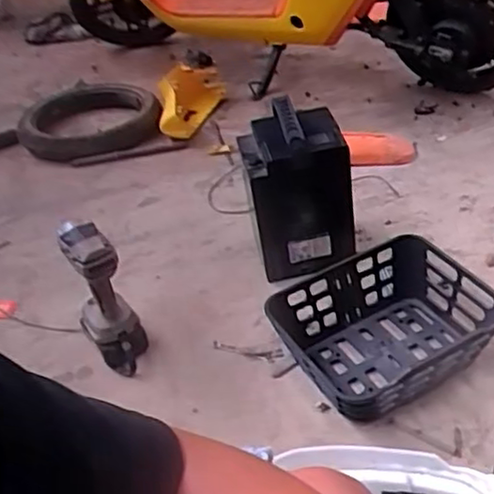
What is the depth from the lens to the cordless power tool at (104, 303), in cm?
103.7
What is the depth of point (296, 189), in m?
1.092
